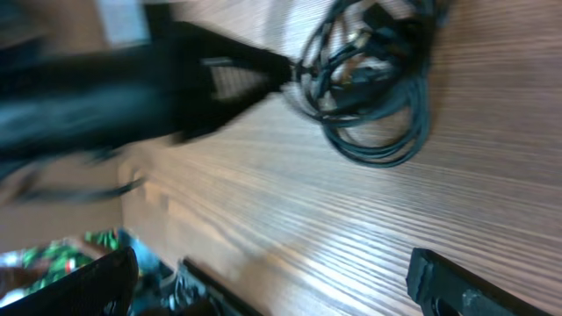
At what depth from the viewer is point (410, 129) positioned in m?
0.246

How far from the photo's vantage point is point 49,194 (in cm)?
74.0

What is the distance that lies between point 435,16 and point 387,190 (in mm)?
151

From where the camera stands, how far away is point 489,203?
21.4 centimetres

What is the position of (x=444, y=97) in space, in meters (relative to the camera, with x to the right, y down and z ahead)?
(0.132, -0.047, 0.225)

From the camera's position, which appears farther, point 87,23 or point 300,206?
point 87,23

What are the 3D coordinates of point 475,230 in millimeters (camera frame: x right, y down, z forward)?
(156, 58, 223)

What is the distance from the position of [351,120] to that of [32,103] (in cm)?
24.0

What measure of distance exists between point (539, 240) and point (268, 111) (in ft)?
0.926

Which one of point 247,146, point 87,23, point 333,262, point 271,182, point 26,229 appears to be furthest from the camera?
point 87,23

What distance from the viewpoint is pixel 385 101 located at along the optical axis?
0.830ft

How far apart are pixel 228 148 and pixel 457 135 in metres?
0.304

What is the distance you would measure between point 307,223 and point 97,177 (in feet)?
2.392

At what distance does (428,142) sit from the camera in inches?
9.39

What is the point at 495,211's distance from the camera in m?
0.212

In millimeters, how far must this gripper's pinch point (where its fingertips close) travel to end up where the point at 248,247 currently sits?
361

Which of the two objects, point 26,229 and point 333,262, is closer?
point 333,262

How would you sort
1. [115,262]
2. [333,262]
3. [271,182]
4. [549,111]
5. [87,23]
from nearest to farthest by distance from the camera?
[115,262], [549,111], [333,262], [271,182], [87,23]

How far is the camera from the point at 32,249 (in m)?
0.728

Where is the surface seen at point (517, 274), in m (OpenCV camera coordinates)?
(0.177, 0.087, 0.208)

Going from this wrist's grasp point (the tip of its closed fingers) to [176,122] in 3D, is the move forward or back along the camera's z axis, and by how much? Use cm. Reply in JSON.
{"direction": "forward", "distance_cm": 6.8}

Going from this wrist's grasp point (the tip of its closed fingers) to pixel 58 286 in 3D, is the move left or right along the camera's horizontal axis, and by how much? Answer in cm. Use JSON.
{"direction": "left", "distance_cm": 5.1}

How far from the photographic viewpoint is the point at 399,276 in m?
0.272

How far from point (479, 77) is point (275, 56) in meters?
0.151

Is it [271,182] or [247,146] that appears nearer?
[271,182]

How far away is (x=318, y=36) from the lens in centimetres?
29.8

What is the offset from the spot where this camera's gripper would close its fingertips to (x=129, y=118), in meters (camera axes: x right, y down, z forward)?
(-0.080, -0.055, 0.057)
